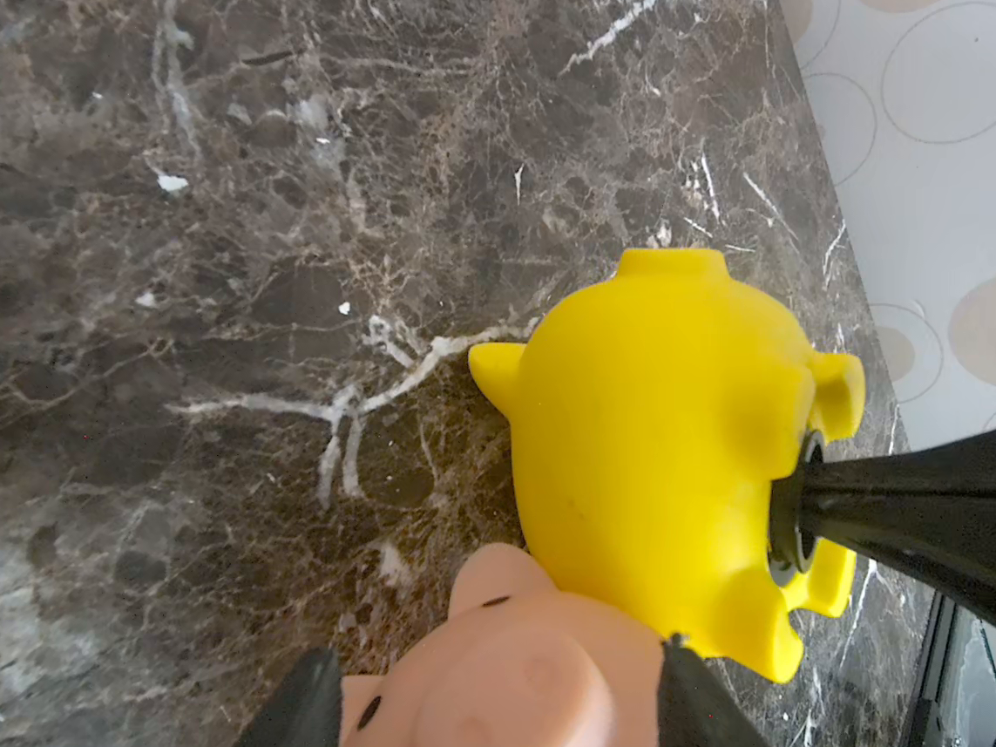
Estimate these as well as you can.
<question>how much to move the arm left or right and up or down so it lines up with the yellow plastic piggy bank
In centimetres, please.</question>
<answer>4.3 right, 1.1 up</answer>
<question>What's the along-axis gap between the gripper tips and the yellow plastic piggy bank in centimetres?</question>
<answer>6.5</answer>
